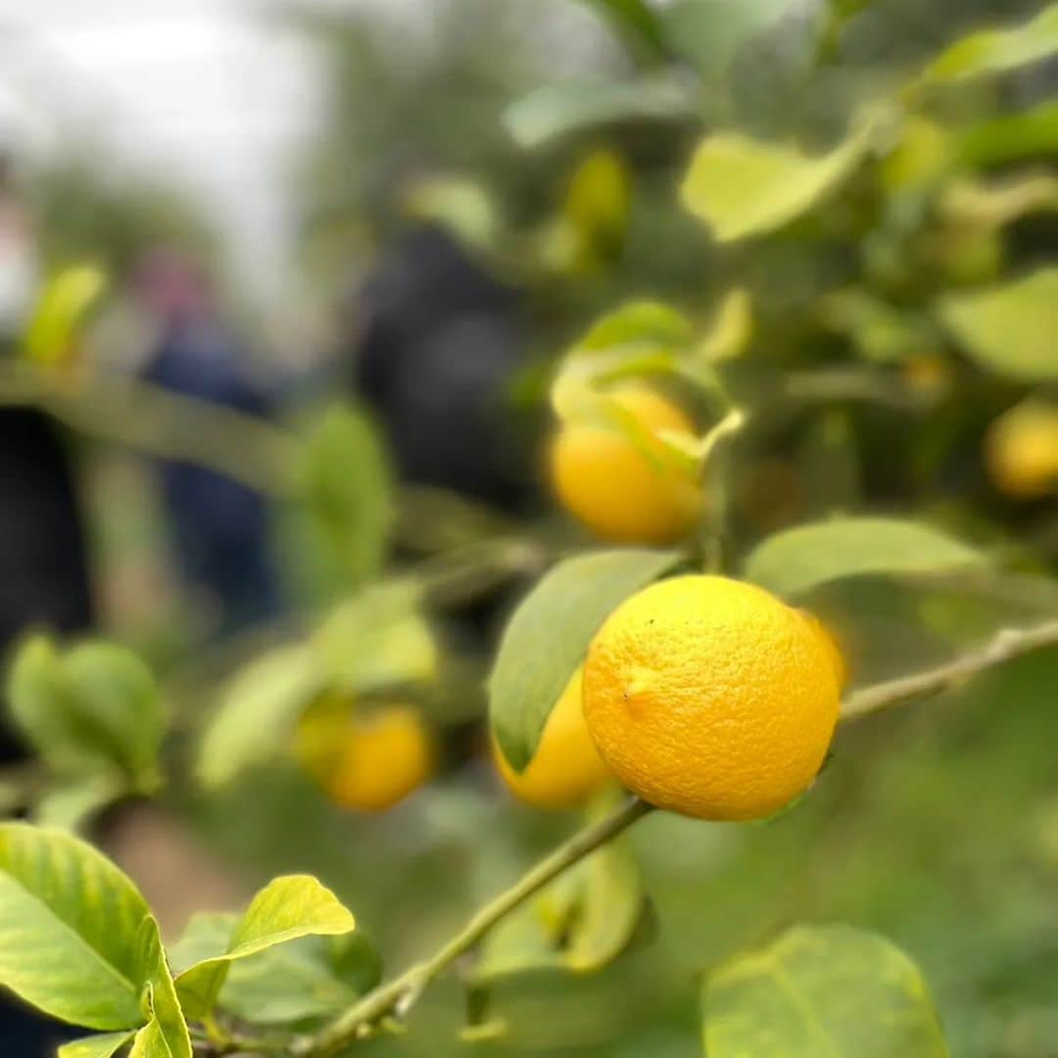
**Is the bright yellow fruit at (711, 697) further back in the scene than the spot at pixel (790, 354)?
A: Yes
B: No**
B: No

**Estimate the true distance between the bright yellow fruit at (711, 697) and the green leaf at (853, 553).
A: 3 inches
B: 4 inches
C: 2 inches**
A: 3 inches

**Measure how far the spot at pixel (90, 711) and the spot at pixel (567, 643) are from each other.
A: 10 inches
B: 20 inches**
A: 10 inches

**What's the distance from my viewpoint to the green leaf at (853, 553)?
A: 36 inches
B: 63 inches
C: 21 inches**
C: 21 inches

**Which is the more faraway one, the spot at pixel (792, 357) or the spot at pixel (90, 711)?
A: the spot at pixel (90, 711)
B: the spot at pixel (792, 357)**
B: the spot at pixel (792, 357)

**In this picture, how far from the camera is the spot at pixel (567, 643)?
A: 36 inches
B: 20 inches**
B: 20 inches

